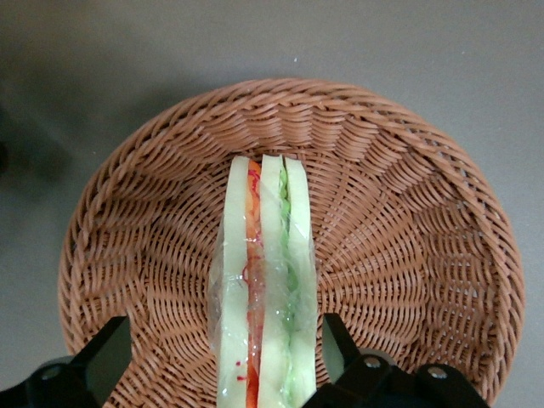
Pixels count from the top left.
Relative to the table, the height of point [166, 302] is 1.5 cm.
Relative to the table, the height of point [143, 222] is 2.4 cm.
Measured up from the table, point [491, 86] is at 0.0 cm.
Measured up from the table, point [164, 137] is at 5.5 cm.
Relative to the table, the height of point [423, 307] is 1.5 cm.
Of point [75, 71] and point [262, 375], point [75, 71] is lower.
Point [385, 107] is 5.5 cm above the table.
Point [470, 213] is 4.9 cm above the table.
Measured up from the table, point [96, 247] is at 4.6 cm.
